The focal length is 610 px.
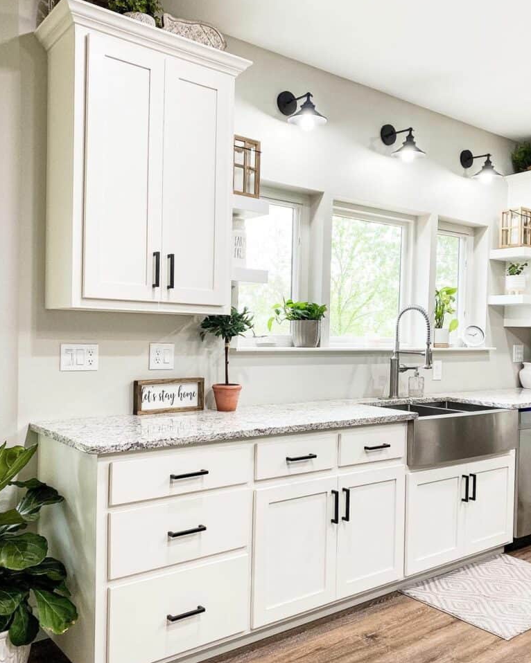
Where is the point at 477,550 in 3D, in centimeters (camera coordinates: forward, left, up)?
(314, -109, -113)

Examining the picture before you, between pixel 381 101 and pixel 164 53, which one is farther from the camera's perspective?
pixel 381 101

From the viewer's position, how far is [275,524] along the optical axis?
2329 millimetres

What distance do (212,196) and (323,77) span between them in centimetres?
128

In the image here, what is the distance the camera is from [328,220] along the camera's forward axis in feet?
10.9

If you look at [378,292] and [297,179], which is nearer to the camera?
[297,179]

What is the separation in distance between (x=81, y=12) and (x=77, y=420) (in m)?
1.48

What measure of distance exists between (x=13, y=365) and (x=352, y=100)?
233cm

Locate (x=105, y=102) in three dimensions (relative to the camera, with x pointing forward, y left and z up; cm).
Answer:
(217, 57, 82)

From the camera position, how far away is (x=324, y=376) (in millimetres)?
3267

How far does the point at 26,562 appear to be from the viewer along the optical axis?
1.83m

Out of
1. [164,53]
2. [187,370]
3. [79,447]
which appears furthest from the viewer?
[187,370]

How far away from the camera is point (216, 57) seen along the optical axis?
2.45 meters

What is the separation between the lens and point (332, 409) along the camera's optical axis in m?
2.88

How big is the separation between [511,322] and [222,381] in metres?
2.43

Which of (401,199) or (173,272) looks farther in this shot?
(401,199)

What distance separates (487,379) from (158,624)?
2953 millimetres

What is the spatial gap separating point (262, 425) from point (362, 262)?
5.56 ft

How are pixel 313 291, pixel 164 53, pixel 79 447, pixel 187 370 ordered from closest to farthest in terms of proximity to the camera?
1. pixel 79 447
2. pixel 164 53
3. pixel 187 370
4. pixel 313 291

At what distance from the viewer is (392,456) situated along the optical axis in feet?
9.00

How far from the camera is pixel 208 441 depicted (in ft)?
6.97

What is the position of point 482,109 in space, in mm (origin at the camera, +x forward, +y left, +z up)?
(3809, -1348, 1378)

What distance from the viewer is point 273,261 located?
3277 mm
